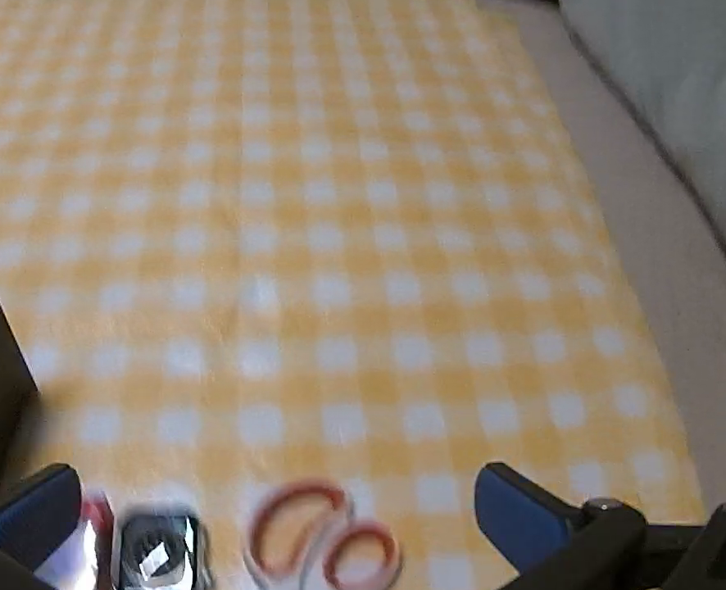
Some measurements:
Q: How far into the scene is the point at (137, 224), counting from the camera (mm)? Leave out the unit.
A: 348
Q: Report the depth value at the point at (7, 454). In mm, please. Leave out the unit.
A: 244
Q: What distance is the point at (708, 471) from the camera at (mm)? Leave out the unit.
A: 287
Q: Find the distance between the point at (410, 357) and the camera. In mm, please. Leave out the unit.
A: 310
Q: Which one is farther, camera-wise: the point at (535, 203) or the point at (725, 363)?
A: point at (535, 203)
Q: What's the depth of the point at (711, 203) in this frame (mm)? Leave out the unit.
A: 401
